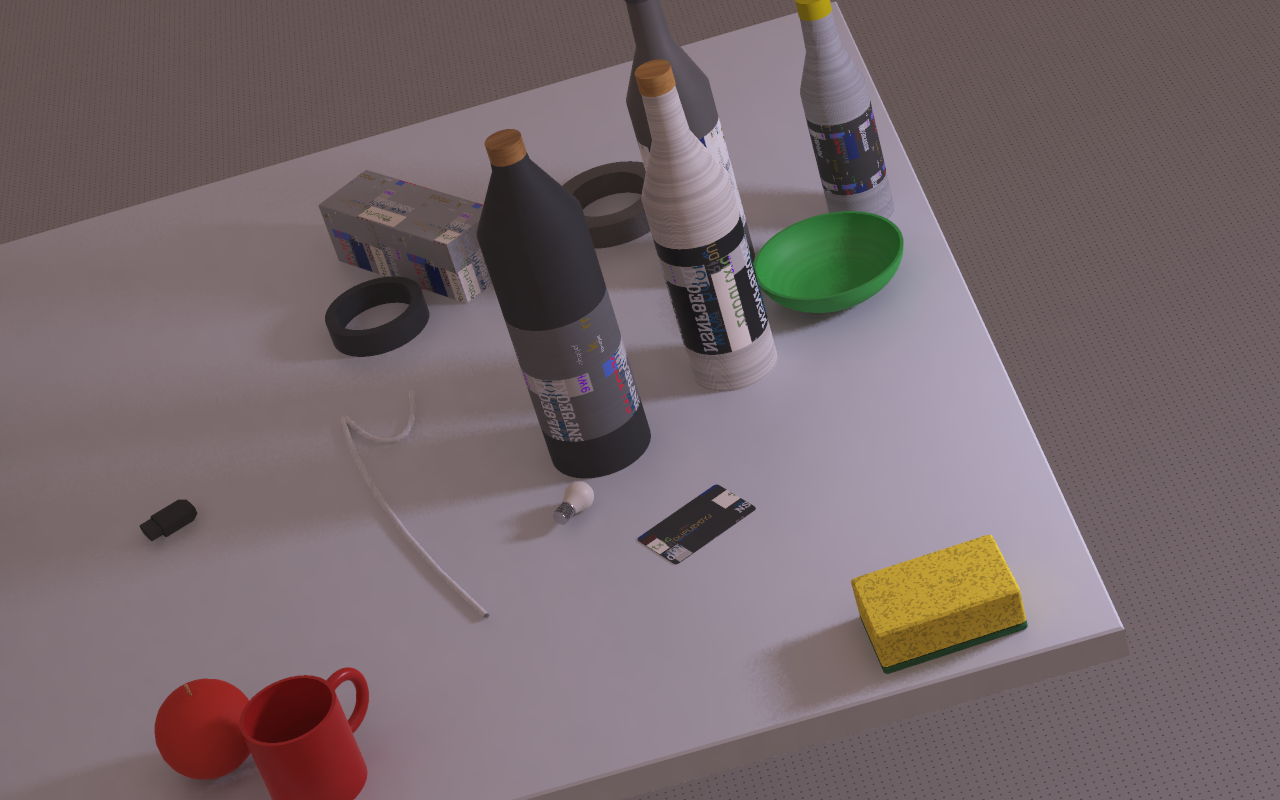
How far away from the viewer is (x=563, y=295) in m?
2.17

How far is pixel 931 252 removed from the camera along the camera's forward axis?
2.42 metres

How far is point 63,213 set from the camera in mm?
4800

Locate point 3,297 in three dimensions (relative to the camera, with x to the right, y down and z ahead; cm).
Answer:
(-65.4, -10.5, 276.9)

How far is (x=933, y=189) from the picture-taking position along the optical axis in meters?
4.16

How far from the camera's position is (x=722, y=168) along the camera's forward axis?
2.24 metres

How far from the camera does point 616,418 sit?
2244 millimetres

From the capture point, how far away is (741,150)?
2.64 metres

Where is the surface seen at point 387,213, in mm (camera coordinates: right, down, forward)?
(-241, -178, 2575)

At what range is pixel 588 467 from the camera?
7.427ft

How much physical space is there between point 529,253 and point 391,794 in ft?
1.45

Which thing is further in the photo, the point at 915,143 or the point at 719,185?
the point at 915,143

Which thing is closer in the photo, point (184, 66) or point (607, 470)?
point (607, 470)

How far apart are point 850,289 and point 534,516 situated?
0.37 metres

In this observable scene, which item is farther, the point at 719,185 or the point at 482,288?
the point at 482,288

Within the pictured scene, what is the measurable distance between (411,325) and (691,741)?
2.184 ft

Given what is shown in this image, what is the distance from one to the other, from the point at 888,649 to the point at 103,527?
782 mm
